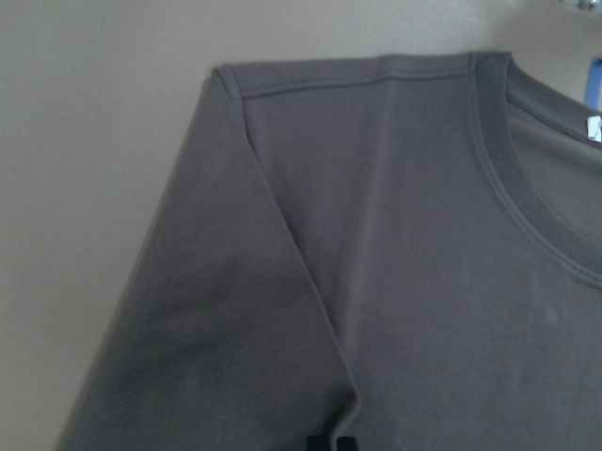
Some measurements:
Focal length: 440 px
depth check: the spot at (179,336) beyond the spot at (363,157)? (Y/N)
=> N
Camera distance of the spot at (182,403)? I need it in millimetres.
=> about 175 millimeters
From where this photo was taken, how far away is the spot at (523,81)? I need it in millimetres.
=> about 247 millimeters
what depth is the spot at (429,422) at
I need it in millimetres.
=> about 196 millimeters
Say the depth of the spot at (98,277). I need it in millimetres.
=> about 177 millimeters
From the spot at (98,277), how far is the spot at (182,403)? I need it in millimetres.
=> about 61 millimeters
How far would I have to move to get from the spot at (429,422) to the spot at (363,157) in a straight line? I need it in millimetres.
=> about 126 millimeters
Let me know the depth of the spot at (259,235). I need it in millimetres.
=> about 196 millimeters
